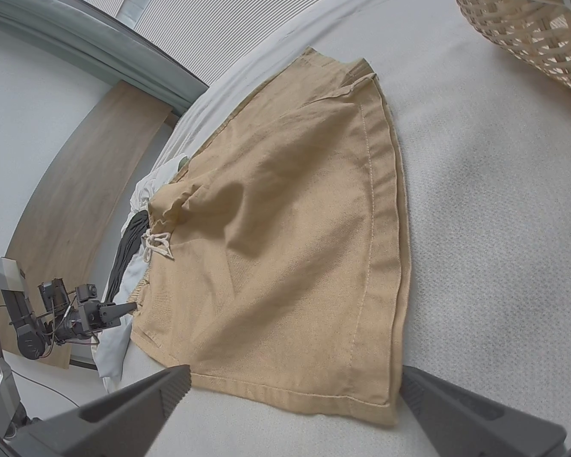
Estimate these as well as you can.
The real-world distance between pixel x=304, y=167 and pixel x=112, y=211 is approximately 1089 mm.
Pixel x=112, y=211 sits 887 mm from the camera.
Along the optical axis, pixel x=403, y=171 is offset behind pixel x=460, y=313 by 49 mm.
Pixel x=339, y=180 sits 158 mm from the camera.
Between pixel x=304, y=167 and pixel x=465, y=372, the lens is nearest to pixel x=465, y=372.
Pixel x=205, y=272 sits 234 mm from the camera.
